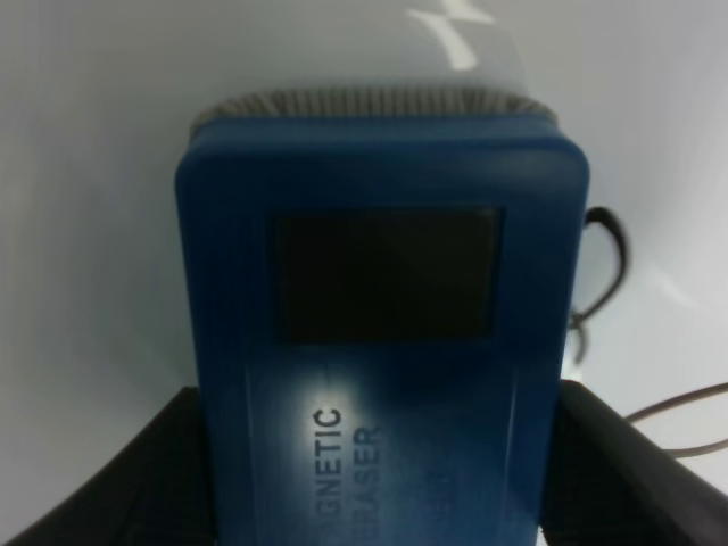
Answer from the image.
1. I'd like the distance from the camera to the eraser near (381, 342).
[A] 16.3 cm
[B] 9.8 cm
[B] 9.8 cm
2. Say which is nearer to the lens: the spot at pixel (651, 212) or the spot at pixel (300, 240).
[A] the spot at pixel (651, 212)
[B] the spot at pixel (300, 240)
[B] the spot at pixel (300, 240)
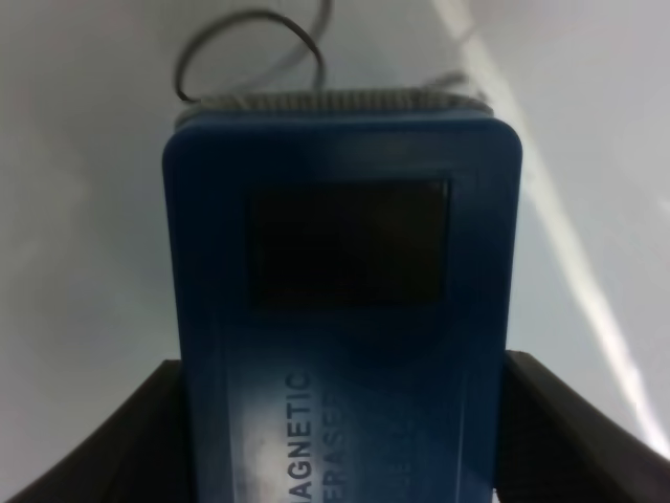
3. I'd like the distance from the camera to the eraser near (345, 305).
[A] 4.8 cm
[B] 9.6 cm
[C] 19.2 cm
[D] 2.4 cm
[B] 9.6 cm
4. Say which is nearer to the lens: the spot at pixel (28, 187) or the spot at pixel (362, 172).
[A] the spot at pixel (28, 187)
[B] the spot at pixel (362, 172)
[B] the spot at pixel (362, 172)
